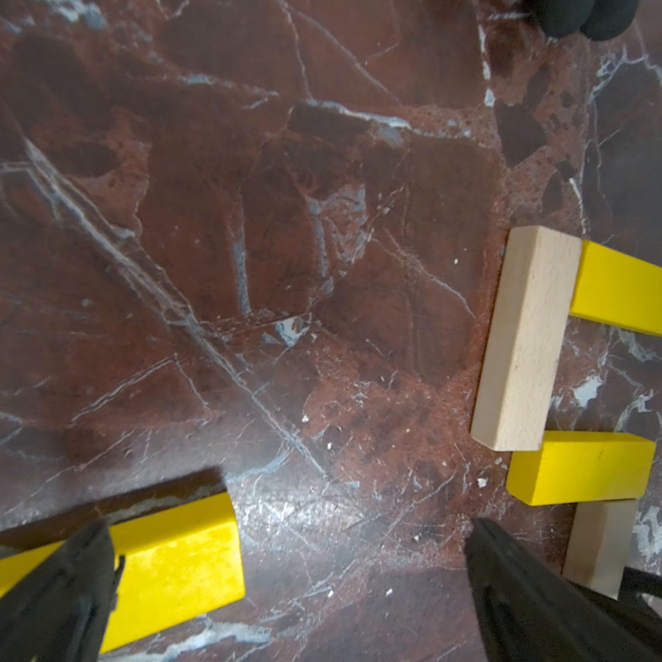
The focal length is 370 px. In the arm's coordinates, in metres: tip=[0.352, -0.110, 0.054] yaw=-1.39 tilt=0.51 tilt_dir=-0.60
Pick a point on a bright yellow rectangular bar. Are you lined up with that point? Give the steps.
Bright yellow rectangular bar: pixel (631, 295)
Going straight down, the gripper lands at: (247, 463)
Offset right in the image ~ 0.183 m
Offset up in the image ~ 0.055 m
Image right, in the arm's axes = (cos(yaw), sin(yaw)) = (cos(-1.39), sin(-1.39)) = (0.180, -0.984)
Image up, in the arm's axes = (-sin(yaw), cos(yaw)) = (0.984, 0.180)
Move = offset right * image right + offset up * image up = 0.183 * (0.180, -0.984) + 0.055 * (0.984, 0.180) = (0.087, -0.170) m
New position = tip + move = (0.352, -0.110) + (0.087, -0.170) = (0.439, -0.280) m
Length of the move = sqrt(0.087**2 + (-0.170)**2) = 0.191 m
Lined up (within 0.02 m)? 0.191 >= 0.02, so no
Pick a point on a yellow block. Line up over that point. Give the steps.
Yellow block: pixel (583, 465)
Going straight down, the gripper lands at: (247, 463)
Offset right in the image ~ 0.165 m
Offset up in the image ~ -0.023 m
Image right, in the arm's axes = (cos(yaw), sin(yaw)) = (cos(-1.39), sin(-1.39)) = (0.180, -0.984)
Image up, in the arm's axes = (-sin(yaw), cos(yaw)) = (0.984, 0.180)
Move = offset right * image right + offset up * image up = 0.165 * (0.180, -0.984) + (-0.023) * (0.984, 0.180) = (0.007, -0.167) m
New position = tip + move = (0.352, -0.110) + (0.007, -0.167) = (0.359, -0.277) m
Length of the move = sqrt(0.007**2 + (-0.167)**2) = 0.167 m
Lined up before the move (within 0.02 m)? 0.167 >= 0.02, so no
